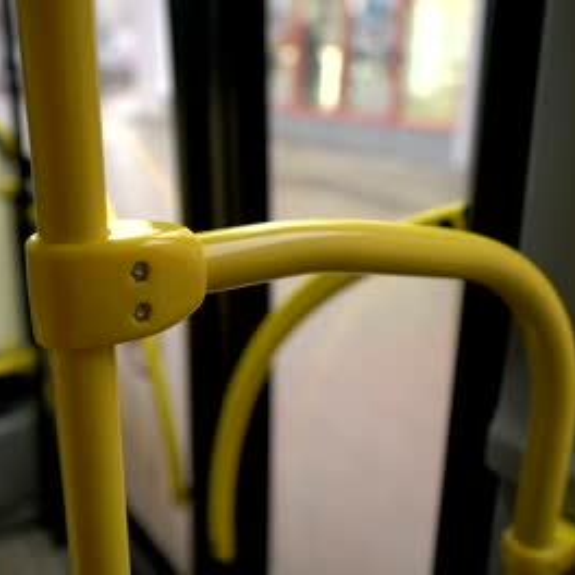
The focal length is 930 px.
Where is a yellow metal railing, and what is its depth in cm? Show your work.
Position in the image: (255, 384)
Endpoints: (208, 528), (430, 210)
Size in pixels = √((430 - 208)² + (528 - 210)²) = 388 px
Real size ≈ 52.7 cm
Depth = focal length · real size / size in pixels = 930 · 52.7 / 388 = 126.3 cm
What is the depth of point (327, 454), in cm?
238.8
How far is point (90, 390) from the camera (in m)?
0.905
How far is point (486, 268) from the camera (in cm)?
104.9
